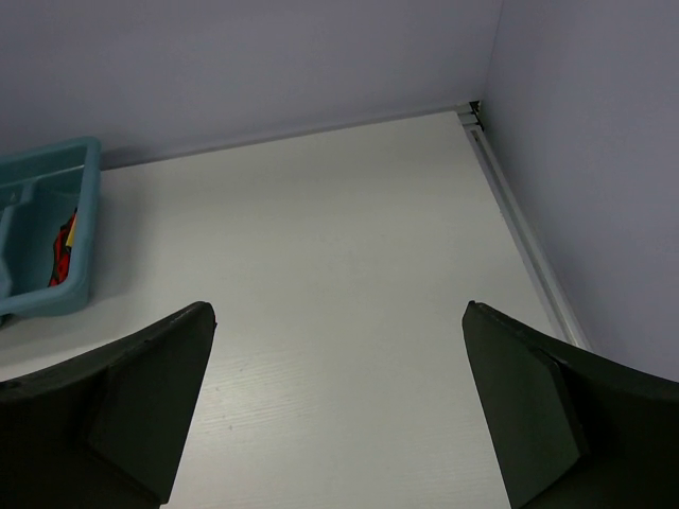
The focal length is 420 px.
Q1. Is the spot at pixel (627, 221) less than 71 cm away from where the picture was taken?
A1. Yep.

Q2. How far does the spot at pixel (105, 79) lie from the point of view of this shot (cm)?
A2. 63.0 cm.

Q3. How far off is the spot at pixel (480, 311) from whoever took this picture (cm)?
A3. 13.2 cm.

